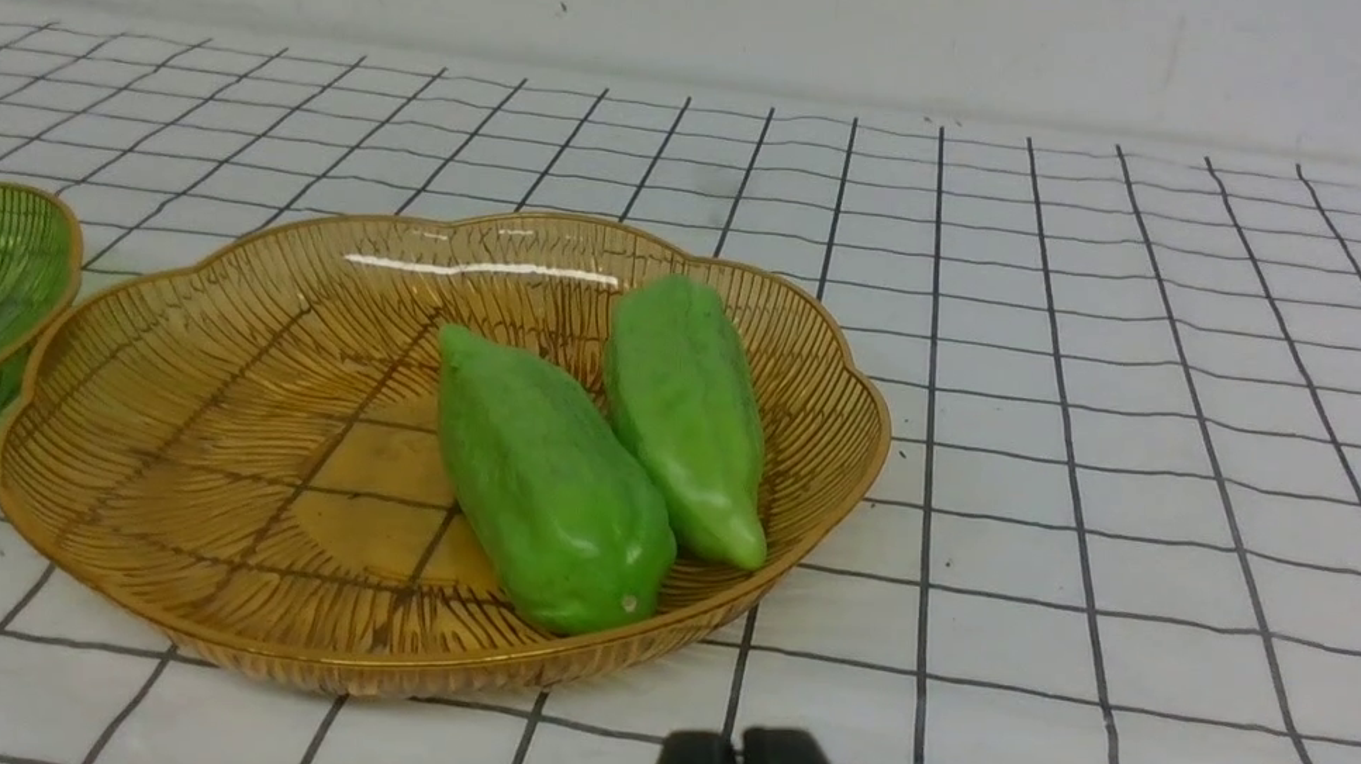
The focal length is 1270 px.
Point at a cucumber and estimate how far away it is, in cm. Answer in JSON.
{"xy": [562, 504], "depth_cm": 32.0}
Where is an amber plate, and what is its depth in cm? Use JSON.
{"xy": [217, 473], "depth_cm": 39.3}
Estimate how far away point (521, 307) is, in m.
0.47
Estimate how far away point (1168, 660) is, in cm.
35.4
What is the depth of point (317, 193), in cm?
58.3
